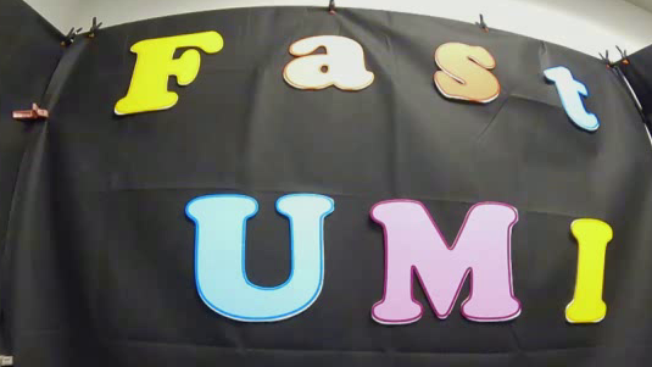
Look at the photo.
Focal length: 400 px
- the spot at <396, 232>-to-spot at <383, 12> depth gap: 10 inches.
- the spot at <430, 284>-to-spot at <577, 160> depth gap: 6 inches.
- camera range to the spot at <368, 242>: 34 inches.
